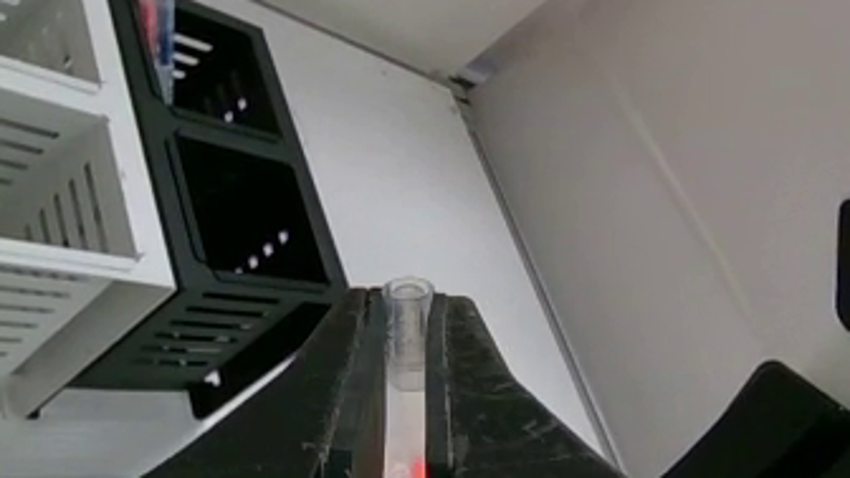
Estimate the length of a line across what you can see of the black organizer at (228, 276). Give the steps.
Physical span ≈ 22.1 cm
Opposite edges: (205, 413), (232, 20)
Apparent span = √((232 − 205)² + (413 − 20)²) = 394 px
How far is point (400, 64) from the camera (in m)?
1.03
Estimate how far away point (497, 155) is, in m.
1.11
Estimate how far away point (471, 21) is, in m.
1.01
